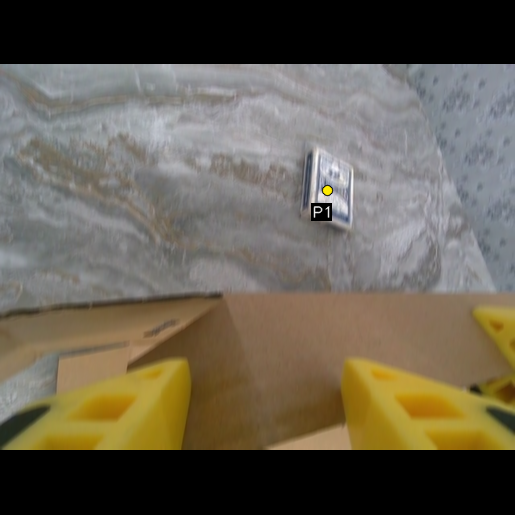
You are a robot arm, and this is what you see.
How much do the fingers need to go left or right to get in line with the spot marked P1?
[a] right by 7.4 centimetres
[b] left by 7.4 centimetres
a
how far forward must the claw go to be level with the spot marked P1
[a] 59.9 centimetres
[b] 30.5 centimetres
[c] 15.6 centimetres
b
